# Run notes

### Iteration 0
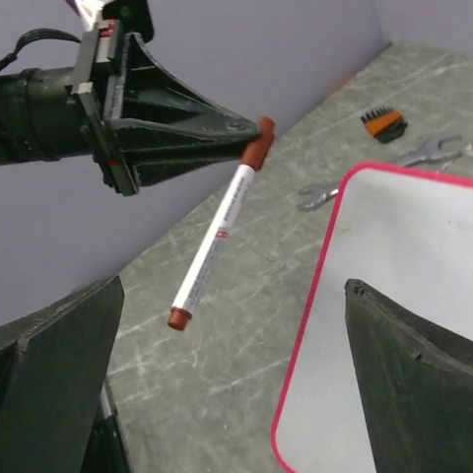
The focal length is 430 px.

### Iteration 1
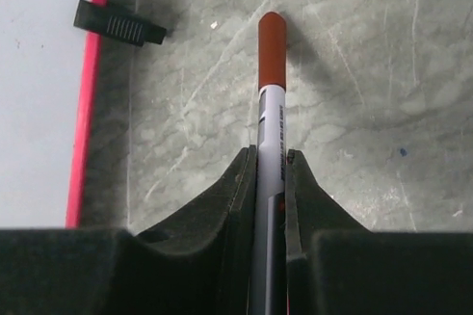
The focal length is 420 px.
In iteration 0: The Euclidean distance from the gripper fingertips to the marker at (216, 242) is 0.069 metres.
